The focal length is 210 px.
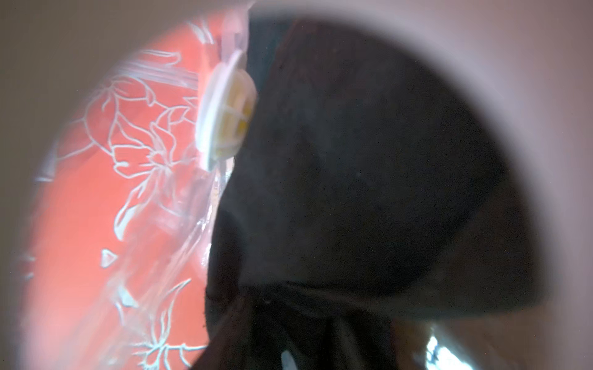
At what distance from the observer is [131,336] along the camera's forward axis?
0.499 meters

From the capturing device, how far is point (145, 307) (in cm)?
51.5

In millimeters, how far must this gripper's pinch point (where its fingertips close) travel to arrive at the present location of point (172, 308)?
598

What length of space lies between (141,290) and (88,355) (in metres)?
0.149

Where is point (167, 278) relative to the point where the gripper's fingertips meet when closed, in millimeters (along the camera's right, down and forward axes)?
(-326, 183, 447)

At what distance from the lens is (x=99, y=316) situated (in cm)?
47.9

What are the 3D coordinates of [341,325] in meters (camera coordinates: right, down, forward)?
(0.019, 0.050, 0.077)

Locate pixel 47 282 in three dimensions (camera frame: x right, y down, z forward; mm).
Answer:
(-534, 204, 452)

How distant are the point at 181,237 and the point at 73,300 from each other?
0.240 m

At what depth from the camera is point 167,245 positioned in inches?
21.72

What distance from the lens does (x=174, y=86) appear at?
1.950 ft

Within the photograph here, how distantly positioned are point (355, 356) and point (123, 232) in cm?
63.3

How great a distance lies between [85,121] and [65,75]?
0.105 m

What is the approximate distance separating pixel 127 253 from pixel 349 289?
624 mm

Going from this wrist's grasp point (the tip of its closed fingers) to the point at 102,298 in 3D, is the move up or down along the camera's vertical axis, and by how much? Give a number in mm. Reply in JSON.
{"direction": "down", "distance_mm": 203}

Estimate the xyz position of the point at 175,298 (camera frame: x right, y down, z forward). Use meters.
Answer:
(-0.304, 0.285, 0.544)

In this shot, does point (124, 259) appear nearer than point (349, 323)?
No

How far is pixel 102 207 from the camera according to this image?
50.7cm

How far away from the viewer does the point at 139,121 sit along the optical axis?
0.556 metres

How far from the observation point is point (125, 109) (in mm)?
546

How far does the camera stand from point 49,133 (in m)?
0.482

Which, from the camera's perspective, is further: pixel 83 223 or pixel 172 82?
pixel 172 82

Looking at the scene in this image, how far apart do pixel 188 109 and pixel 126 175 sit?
0.232m

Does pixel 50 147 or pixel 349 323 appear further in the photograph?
pixel 50 147

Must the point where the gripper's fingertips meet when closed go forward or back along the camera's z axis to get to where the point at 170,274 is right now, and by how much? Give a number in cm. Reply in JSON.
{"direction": "forward", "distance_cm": 45.0}
